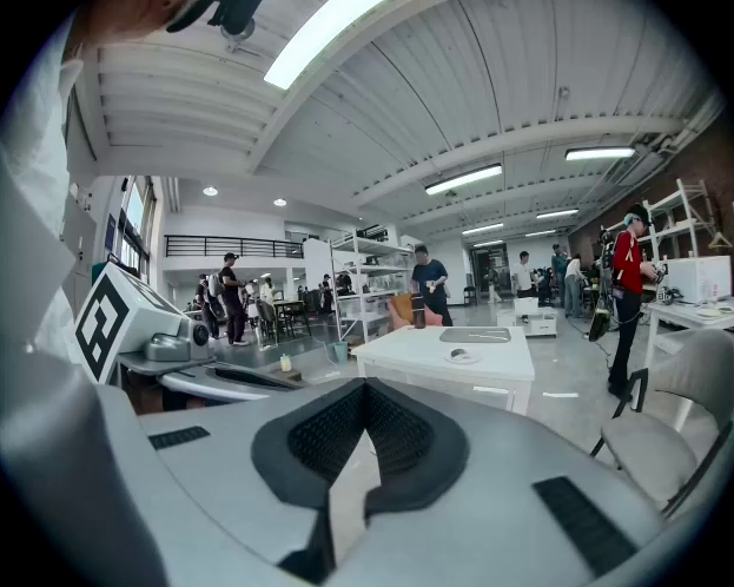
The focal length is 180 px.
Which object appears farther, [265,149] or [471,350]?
[265,149]

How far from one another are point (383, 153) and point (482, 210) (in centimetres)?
358.3

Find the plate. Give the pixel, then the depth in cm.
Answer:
(462, 358), 61.0 cm

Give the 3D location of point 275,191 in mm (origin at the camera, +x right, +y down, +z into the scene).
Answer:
(-1531, -1685, 2527)

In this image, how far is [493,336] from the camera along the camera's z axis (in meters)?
0.803

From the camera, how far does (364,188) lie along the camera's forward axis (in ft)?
9.777

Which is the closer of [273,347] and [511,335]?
[511,335]

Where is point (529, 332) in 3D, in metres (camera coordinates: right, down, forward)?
(2.607, 0.649, 2.233)

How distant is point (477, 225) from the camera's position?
5.064 meters

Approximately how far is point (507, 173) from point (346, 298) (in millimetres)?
3742

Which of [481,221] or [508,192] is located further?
[481,221]

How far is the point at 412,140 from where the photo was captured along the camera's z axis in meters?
1.835

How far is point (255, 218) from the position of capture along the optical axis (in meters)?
6.886

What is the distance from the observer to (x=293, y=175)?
2329 mm

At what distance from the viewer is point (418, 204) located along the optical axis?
3.849 meters

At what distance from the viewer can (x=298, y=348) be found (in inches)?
113.15

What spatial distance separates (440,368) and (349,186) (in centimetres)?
323.5

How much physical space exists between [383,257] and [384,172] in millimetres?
1667
